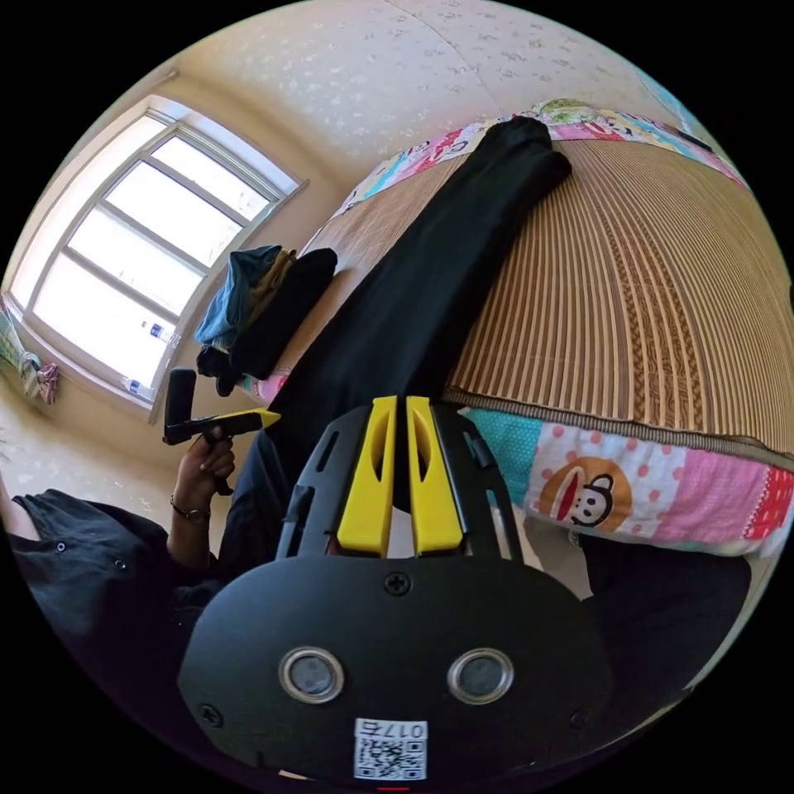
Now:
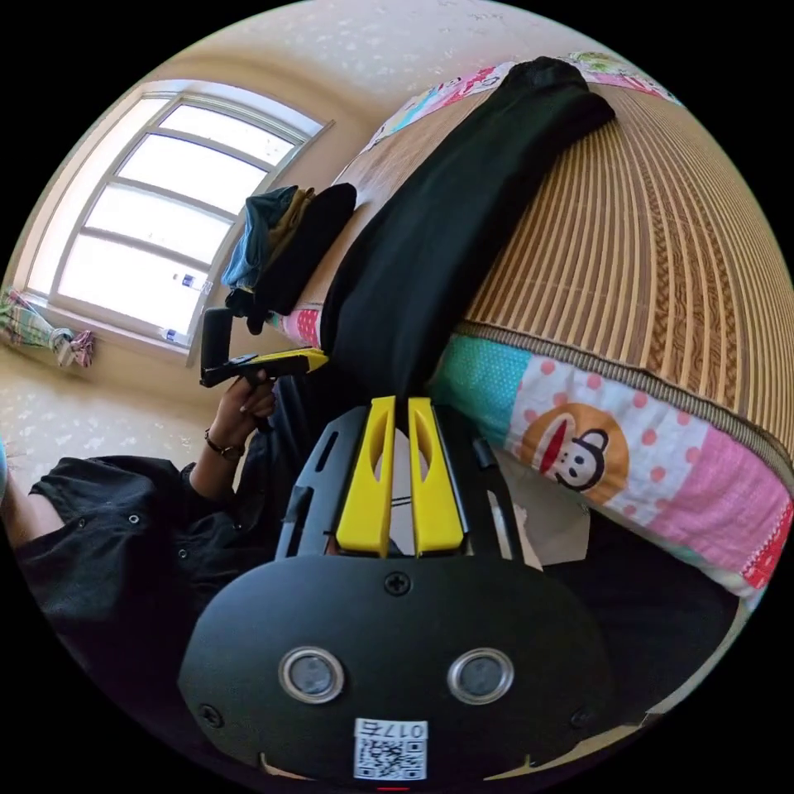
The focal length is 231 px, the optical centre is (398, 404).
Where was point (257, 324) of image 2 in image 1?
[227, 386]
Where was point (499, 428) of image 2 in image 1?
[520, 488]
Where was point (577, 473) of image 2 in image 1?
[591, 512]
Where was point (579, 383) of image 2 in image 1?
[584, 440]
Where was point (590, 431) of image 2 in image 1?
[598, 477]
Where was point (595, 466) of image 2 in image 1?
[605, 504]
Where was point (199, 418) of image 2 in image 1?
[159, 480]
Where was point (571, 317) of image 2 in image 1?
[569, 387]
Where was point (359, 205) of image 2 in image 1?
[338, 272]
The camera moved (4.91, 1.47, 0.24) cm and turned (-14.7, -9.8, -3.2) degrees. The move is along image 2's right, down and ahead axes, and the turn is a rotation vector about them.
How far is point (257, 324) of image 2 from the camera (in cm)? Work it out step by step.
In image 1: (227, 386)
Lens distortion: too large to triangulate
Depth ~ 68.7 cm
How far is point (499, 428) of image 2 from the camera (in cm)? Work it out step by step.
In image 1: (520, 488)
Lens distortion: too large to triangulate
Depth ~ 15.3 cm
